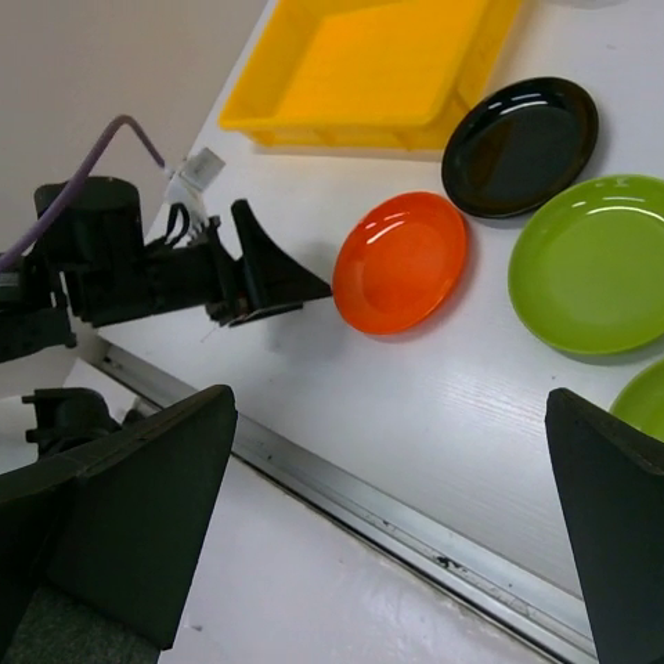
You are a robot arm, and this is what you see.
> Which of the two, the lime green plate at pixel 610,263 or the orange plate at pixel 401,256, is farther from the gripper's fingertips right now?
the orange plate
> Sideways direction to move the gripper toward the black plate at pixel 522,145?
right
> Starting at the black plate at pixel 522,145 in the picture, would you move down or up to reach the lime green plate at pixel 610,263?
down
